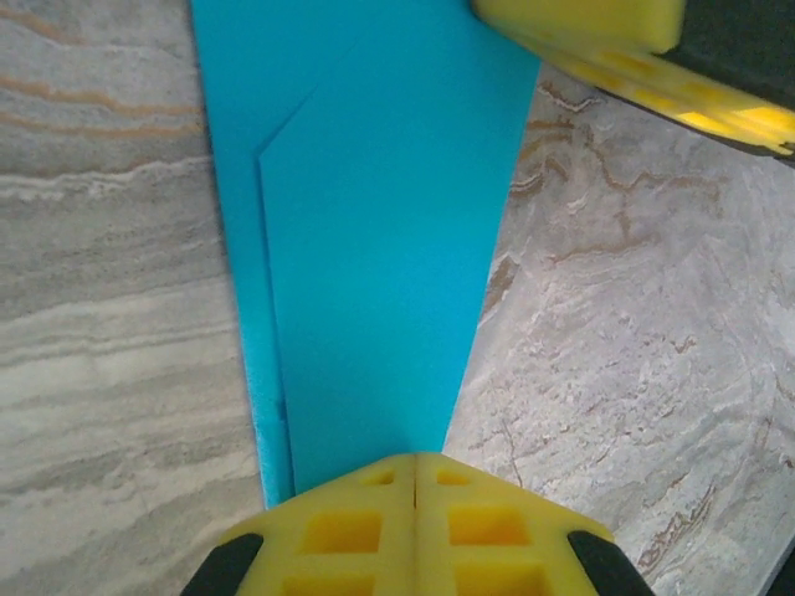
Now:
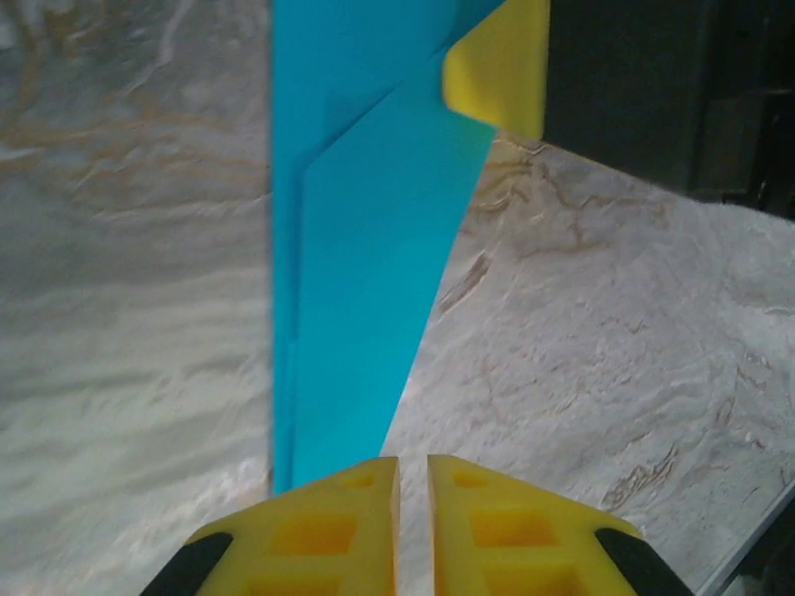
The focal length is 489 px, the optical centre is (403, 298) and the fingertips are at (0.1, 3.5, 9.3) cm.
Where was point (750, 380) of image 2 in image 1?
[787, 394]
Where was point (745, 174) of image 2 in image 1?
out of view
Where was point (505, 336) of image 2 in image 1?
[533, 373]
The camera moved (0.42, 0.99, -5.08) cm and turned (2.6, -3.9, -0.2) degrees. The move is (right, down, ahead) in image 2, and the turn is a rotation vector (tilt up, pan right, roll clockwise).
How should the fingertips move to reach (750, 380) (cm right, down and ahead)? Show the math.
In image 1: (787, 394)
Lens distortion: small
Corrected for the turn = (787, 394) rotated by (-2.6, 3.9, 0.2) degrees = (848, 425)
Shift in x = 848 - 750 = 98 px
Pixels from centre = 848 - 403 = 445 px
Depth = (focal length · move right - pixels from centre · move ahead) / shift = (489 · 0.42 - 445 · (-5.08)) / 98 = (205.38 - (-2260.6)) / 98 = 2465.98 / 98 = 25.2 cm
Right of the camera ≈ 18.2 cm
Down from the camera ≈ 4.3 cm
Offset = (right, down, depth) - fingertips = (18.2, 4.3, 25.2) - (0.1, 3.5, 9.3) = (18.1, 0.8, 15.9) cm
Would closing now pinch that exact spot? no
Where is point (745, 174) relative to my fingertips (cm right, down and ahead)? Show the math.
In image 1: out of view, so can't triangulate
Depth by eye ≈ 10.1 cm
Right of the camera = (x - centre x) · depth / focal length = (745 - 403) · 10.1 / 489 = 7.1 cm
Down from the camera = (y - centre y) · depth / focal length = (174 - 298) · 10.1 / 489 = -2.6 cm
Offset = (right, down, depth) - fingertips = (7.1, -2.6, 10.1) - (0.1, 3.5, 9.3) = (7.0, -6.1, 0.8) cm
Would closing now pinch that exact spot? no
